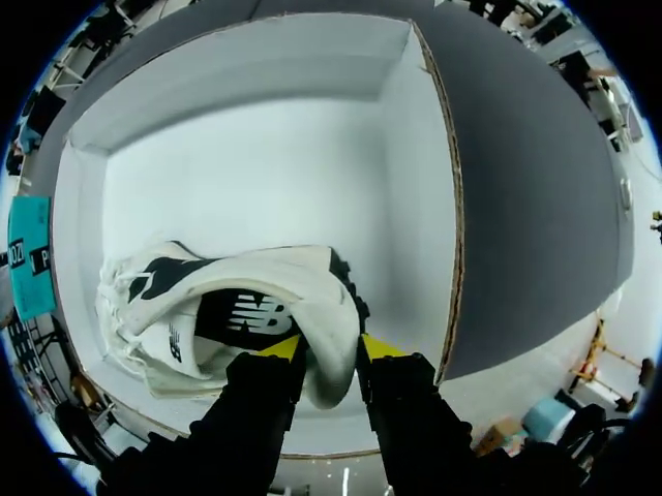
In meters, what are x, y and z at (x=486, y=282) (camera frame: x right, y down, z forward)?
(0.172, 0.032, 0.197)

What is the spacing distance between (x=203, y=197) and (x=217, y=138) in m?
0.061

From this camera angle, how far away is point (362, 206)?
0.183 meters

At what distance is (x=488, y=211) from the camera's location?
19.0 cm

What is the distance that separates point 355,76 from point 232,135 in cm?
12.8

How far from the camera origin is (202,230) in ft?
0.590

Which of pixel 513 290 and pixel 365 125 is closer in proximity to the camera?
pixel 365 125

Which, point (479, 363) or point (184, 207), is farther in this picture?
point (479, 363)

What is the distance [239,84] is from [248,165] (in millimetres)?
84

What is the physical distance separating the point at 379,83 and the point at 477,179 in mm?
141

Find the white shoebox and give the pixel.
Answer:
(414, 207)

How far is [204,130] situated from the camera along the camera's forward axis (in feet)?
0.562

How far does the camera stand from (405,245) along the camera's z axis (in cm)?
16.2

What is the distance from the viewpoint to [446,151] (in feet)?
0.295

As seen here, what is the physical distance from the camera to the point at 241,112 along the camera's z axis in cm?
17.1

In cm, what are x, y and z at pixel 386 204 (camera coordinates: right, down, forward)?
(4.8, -4.3, 18.3)

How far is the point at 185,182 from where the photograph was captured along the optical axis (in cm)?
17.5

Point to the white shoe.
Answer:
[259, 295]
